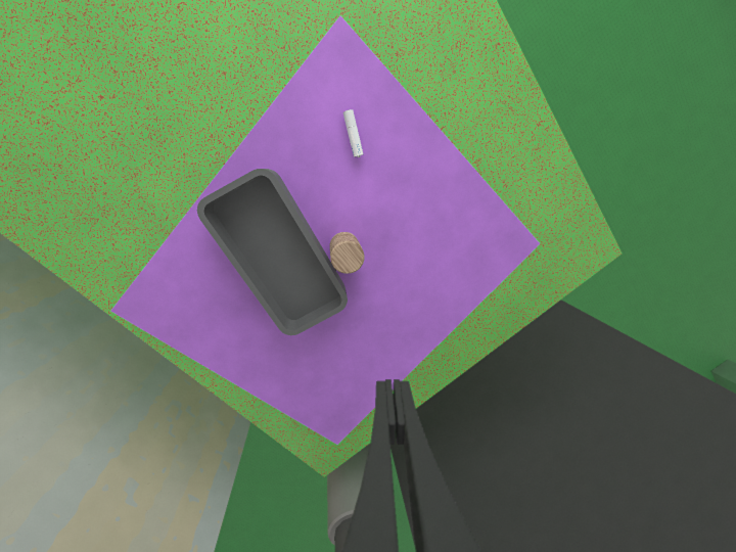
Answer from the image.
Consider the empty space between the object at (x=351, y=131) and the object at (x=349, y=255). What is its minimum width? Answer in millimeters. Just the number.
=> 81
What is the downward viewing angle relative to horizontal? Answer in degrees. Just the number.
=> 70
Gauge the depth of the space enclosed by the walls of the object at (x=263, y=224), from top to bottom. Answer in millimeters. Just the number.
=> 27
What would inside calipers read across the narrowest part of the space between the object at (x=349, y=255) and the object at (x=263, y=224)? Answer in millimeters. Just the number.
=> 6
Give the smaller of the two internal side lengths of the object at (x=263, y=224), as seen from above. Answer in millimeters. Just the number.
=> 73
